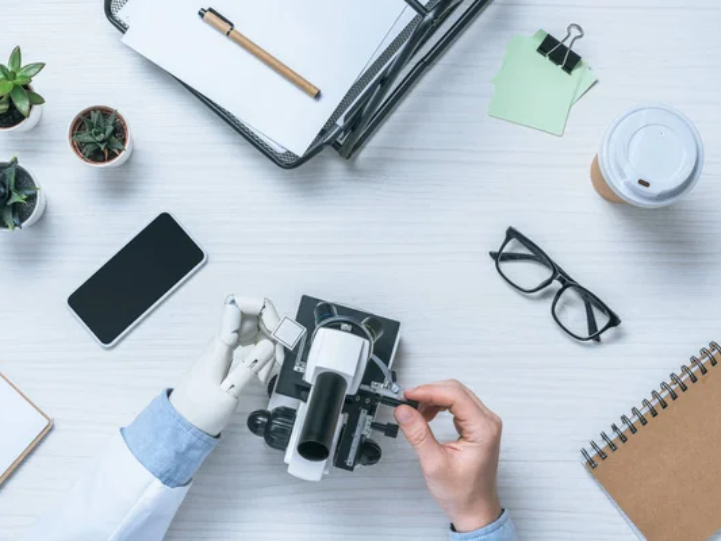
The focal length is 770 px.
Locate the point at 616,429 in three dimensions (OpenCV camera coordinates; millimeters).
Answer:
(318, 198, 970)

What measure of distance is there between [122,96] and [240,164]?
18cm

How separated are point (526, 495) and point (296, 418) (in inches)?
12.9

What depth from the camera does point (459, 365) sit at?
3.20 ft

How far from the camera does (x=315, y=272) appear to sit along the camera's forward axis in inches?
38.7

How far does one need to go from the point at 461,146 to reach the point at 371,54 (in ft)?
0.55

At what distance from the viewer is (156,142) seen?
3.25 feet

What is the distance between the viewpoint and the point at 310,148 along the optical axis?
0.95 m

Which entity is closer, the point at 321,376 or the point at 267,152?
the point at 321,376

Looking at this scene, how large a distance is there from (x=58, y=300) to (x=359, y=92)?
460 mm

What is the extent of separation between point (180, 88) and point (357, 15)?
0.25 m

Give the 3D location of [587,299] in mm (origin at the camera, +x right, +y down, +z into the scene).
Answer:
(285, 36, 975)

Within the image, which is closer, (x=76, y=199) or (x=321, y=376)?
(x=321, y=376)

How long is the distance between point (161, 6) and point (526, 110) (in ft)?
1.56

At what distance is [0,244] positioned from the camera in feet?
3.20

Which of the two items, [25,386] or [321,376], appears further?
[25,386]

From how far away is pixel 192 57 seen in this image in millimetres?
936

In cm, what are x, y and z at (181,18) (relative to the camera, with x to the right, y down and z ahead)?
(-22, -31, 94)

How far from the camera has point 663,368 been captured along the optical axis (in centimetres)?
99

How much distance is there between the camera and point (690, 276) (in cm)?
100

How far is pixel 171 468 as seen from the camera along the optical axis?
87cm
